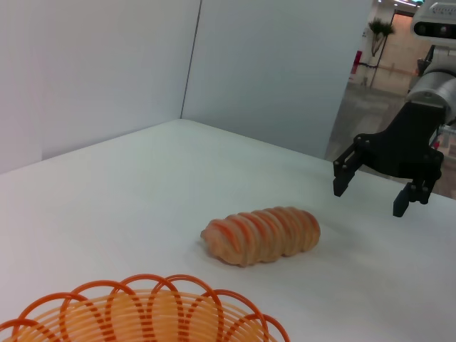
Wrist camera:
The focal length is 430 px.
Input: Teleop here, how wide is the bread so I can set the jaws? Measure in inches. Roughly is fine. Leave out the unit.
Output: 2
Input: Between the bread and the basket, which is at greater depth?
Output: bread
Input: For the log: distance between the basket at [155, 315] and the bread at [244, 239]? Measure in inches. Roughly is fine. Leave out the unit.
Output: 5
